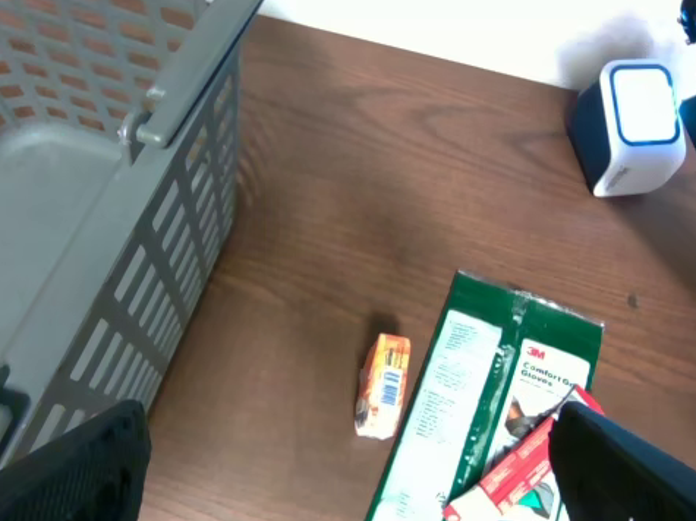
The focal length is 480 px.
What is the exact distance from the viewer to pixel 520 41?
546 mm

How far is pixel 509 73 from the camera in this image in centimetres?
58.6

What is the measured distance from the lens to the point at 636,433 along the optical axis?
0.421 m

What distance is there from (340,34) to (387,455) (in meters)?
0.479

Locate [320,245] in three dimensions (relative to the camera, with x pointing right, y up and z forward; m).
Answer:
(-0.027, 0.015, 0.460)

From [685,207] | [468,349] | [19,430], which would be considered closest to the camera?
[19,430]

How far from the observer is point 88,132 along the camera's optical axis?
1.436 feet

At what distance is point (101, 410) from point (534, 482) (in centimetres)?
31.2

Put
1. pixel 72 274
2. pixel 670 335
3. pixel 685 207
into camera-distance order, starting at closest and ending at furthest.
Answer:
1. pixel 72 274
2. pixel 670 335
3. pixel 685 207

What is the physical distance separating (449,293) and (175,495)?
11.34 inches

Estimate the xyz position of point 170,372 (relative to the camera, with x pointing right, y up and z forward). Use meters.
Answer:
(-0.148, -0.094, 0.396)

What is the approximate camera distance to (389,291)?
44.8 centimetres

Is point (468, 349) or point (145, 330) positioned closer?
point (145, 330)

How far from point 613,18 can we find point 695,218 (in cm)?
23.7

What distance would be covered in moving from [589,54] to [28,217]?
604 millimetres

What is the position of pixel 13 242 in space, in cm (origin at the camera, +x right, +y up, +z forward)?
(-28.1, 1.5, 39.6)

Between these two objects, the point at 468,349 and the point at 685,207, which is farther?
the point at 685,207

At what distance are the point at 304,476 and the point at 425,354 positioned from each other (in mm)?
144

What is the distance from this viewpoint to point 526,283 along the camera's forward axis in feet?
1.541

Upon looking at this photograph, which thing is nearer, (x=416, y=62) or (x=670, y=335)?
(x=670, y=335)

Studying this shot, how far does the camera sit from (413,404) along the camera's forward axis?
0.399 meters

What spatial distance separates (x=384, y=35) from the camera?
575 mm

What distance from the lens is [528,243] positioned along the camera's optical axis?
488 millimetres
